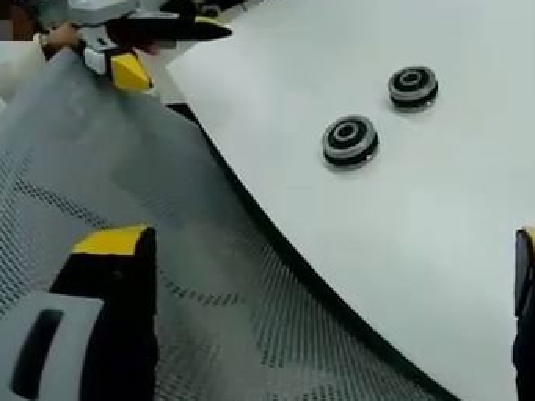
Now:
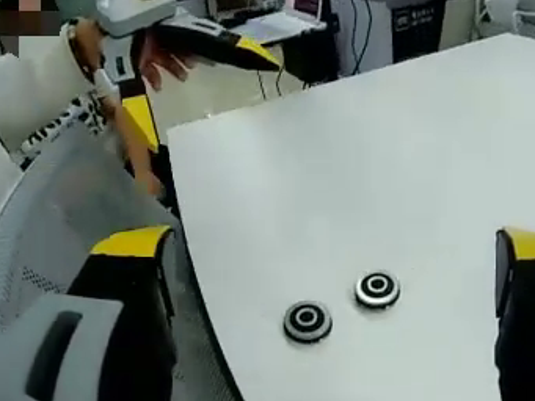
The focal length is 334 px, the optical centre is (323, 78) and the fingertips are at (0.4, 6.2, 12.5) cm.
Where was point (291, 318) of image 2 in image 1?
[329, 139]
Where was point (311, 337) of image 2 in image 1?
[355, 154]
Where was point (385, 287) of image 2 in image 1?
[419, 79]
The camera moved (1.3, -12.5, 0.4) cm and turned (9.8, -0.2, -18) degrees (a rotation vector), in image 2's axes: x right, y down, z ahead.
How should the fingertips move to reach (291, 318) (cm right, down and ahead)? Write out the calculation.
Same point in image 1: (329, 139)
Lens distortion: too large to triangulate
Depth by eye: about 24.2 cm
Right of the camera: about -3.0 cm
Down from the camera: about 21.6 cm
Offset = (right, down, depth) - fingertips = (-3.0, 21.6, 24.2) - (0.4, 6.2, 12.5) = (-3.4, 15.4, 11.7) cm
Between the fingers? no
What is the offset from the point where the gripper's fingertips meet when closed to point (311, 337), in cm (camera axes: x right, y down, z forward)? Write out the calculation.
Same point in image 1: (355, 154)
Lens distortion: too large to triangulate
Depth by eye: about 22.5 cm
Right of the camera: about -1.1 cm
Down from the camera: about 22.5 cm
Offset = (right, down, depth) - fingertips = (-1.1, 22.5, 22.5) - (0.4, 6.2, 12.5) = (-1.5, 16.3, 10.0) cm
Between the fingers? no
